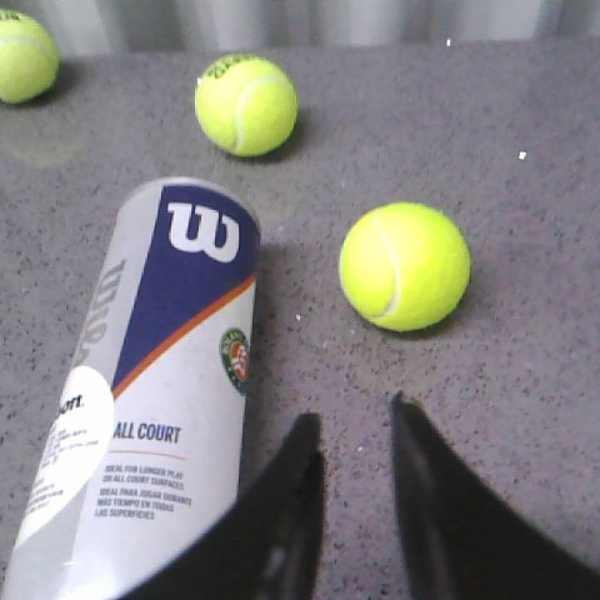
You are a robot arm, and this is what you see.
[request] What's the horizontal offset of the tennis can from the tool tip in this view? Measure in cm. A rough figure will do.
[reply] Close to 7 centimetres to the left.
[request] how far in front of the tool tip is the tennis can, along the approach
Measure in cm. A rough figure will do.
[reply] Around 9 centimetres forward.
